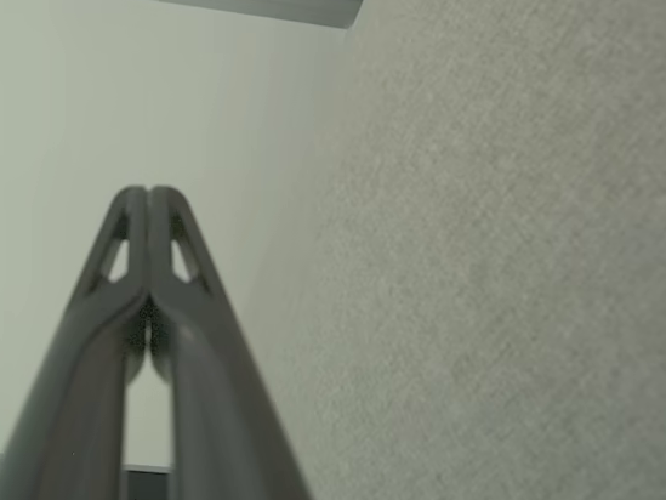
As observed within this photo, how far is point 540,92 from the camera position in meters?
0.211

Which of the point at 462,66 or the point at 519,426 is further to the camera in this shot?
the point at 462,66

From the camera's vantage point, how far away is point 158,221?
8.7 cm

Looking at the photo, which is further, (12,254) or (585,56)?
(12,254)

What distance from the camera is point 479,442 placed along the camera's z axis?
0.225m

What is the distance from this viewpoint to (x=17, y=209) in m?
0.759

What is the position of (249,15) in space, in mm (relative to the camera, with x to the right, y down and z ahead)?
(-88, -262, 648)

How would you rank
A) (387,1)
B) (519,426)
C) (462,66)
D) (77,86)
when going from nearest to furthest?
(519,426) < (462,66) < (387,1) < (77,86)

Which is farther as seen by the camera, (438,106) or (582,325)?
(438,106)

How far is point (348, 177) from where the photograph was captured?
0.345m

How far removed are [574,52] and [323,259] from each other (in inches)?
7.65

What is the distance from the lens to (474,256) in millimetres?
234

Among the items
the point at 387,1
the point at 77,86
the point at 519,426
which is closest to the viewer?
the point at 519,426

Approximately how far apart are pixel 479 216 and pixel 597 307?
5.7 cm

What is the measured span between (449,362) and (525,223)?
0.199 ft

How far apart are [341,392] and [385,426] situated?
0.046 metres

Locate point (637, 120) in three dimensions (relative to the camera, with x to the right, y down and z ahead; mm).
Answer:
(77, -34, 178)

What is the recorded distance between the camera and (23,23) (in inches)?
23.43

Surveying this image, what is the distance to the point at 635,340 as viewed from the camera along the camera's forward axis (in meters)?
0.176

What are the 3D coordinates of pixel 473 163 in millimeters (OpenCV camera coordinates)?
(50, -33, 239)

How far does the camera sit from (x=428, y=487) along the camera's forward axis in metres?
0.250

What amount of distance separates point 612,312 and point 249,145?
62.8 cm

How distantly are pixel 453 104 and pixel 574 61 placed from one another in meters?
0.061
